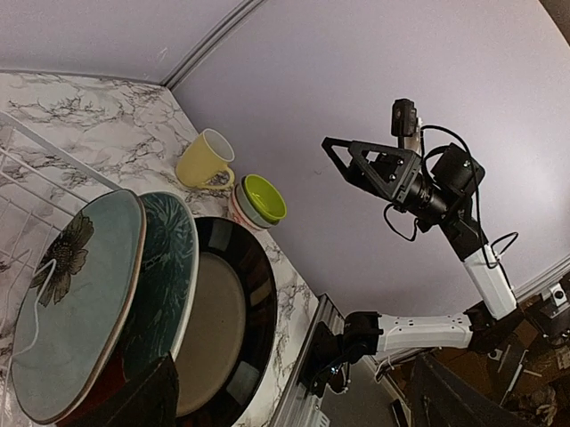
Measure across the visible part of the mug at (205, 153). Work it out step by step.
Physical span ≈ 11.4 cm
Edges: (205, 130), (205, 189)
Apparent span = 189 - 130 = 59 px
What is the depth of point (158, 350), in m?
0.138
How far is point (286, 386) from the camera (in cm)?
47.3
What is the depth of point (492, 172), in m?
0.590
